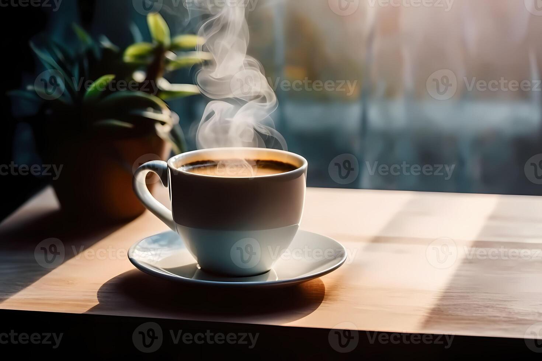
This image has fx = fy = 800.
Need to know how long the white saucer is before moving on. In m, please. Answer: 0.154
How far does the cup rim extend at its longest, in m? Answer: 0.100
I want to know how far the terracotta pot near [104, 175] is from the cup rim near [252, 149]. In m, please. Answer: 0.143
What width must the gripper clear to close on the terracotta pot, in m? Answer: 0.104
